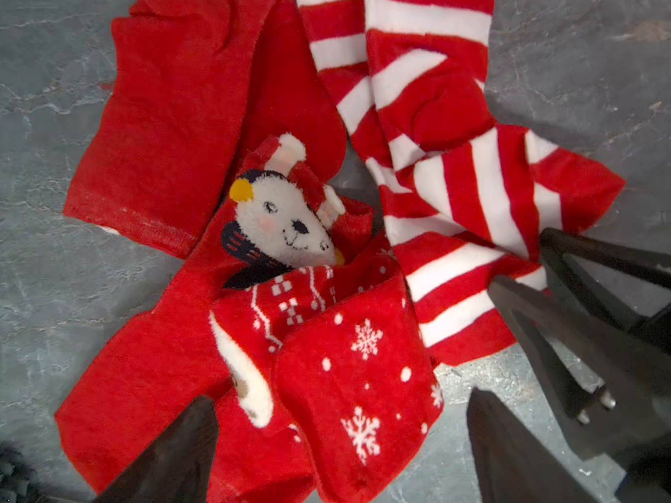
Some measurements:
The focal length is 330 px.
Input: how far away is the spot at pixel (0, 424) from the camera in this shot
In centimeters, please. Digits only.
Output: 20.8
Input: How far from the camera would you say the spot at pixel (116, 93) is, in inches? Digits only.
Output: 6.8
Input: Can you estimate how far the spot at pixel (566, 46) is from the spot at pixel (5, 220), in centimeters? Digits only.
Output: 33.1
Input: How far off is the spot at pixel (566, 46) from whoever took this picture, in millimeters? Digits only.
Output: 181
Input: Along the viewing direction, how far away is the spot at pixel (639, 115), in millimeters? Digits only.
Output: 187
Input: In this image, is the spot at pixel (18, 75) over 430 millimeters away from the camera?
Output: Nope
